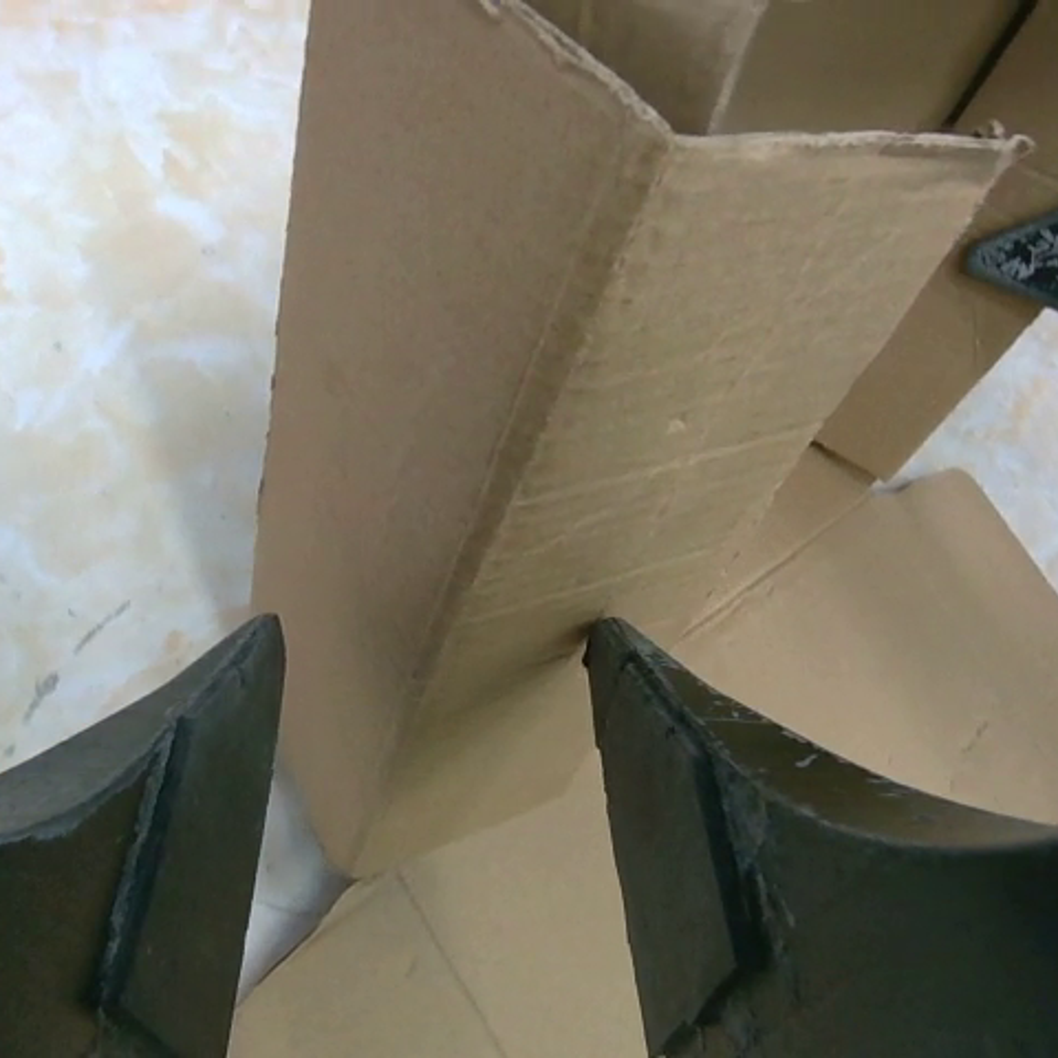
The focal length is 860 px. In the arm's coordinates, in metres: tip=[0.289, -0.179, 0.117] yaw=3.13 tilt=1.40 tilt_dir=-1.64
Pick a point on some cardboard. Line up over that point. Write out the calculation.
Cardboard: pixel (574, 325)
Where the gripper would land: (446, 641)
Error right in the image ≈ -0.009 m (measured in the arm's xy plane; from this camera angle, the point appears right of the landing spot)
Error up in the image ≈ 0.008 m
Image right, in the arm's axes = (cos(yaw), sin(yaw)) = (cos(3.13), sin(3.13)) = (-1.000, 0.012)
Image up, in the arm's axes = (-sin(yaw), cos(yaw)) = (-0.012, -1.000)
Move = error right × image right + error up × image up = -0.009 × (-1.000, 0.012) + 0.008 × (-0.012, -1.000) = (0.009, -0.008) m
Goal = tip + move = (0.289, -0.179) + (0.009, -0.008) = (0.298, -0.187) m
Length of the move = √(0.009² + (-0.008)²) = 0.012 m
Lined up to begin with (within 0.02 m)? 0.012 < 0.02, so yes
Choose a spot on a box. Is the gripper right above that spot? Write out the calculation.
Box: pixel (882, 622)
Where the gripper would land: (446, 641)
Error right in the image ≈ 0.210 m
Error up in the image ≈ 0.076 m
Image right, in the arm's axes = (cos(yaw), sin(yaw)) = (cos(3.13), sin(3.13)) = (-1.000, 0.012)
Image up, in the arm's axes = (-sin(yaw), cos(yaw)) = (-0.012, -1.000)
Move = error right × image right + error up × image up = 0.210 × (-1.000, 0.012) + 0.076 × (-0.012, -1.000) = (-0.211, -0.073) m
Goal = tip + move = (0.289, -0.179) + (-0.211, -0.073) = (0.078, -0.252) m
Length of the move = √((-0.211)² + (-0.073)²) = 0.223 m
Lined up (within 0.02 m)? 0.223 ≥ 0.02, so no
